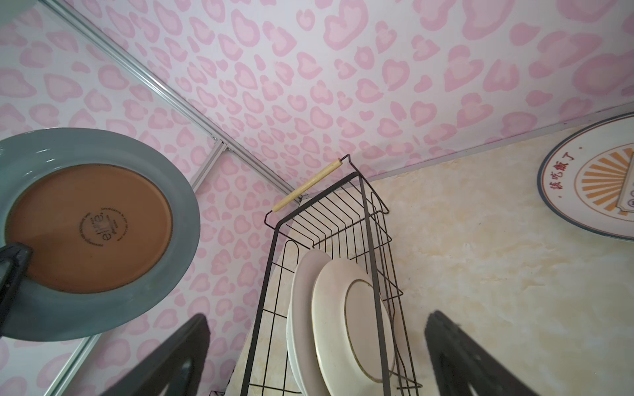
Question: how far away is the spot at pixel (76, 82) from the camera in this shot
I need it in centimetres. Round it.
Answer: It's roughly 63 centimeters from the lens.

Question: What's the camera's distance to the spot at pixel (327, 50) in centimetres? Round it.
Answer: About 49 centimeters.

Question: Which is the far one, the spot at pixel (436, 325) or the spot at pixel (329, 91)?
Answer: That would be the spot at pixel (329, 91).

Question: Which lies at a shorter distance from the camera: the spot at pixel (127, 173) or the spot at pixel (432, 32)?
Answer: The nearer one is the spot at pixel (127, 173).

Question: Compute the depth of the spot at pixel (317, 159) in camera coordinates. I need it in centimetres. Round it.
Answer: Looks like 79 centimeters.

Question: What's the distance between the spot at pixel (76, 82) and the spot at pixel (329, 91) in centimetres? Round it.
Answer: My estimate is 72 centimeters.

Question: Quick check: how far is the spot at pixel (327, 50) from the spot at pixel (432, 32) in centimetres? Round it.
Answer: I'd say 21 centimeters.

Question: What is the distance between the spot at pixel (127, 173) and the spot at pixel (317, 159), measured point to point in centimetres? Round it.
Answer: About 58 centimeters, straight-line.

